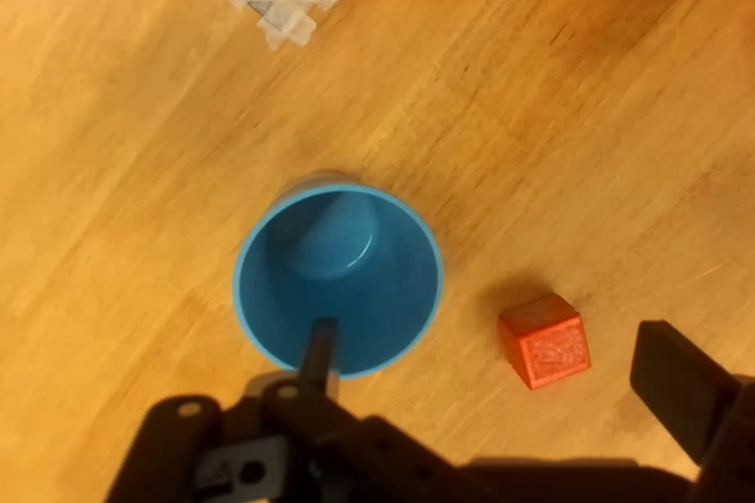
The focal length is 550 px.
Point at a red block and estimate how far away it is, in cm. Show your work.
Pixel: (540, 327)
Endpoints: (531, 302), (559, 378)
Size in pixels = √((559 - 531)² + (378 - 302)²) = 81 px
Actual size ≈ 4.4 cm
Depth = focal length × actual size / size in pixels = 550 × 4.4 / 81 = 29.9 cm
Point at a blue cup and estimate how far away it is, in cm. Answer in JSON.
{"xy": [340, 260], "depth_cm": 28.5}
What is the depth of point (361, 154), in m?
0.271
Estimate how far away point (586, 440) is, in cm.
35.9
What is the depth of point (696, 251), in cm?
32.2
